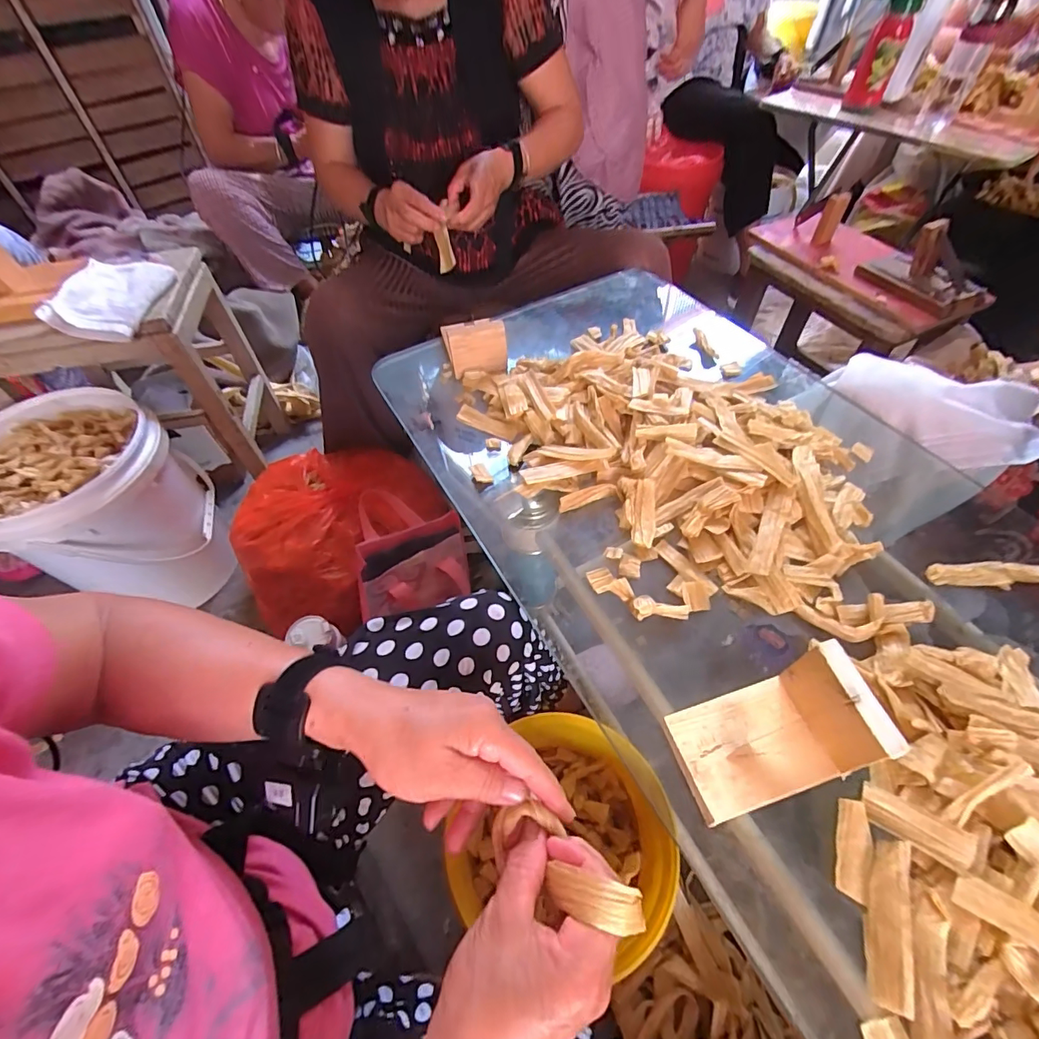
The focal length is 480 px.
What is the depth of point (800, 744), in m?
0.304
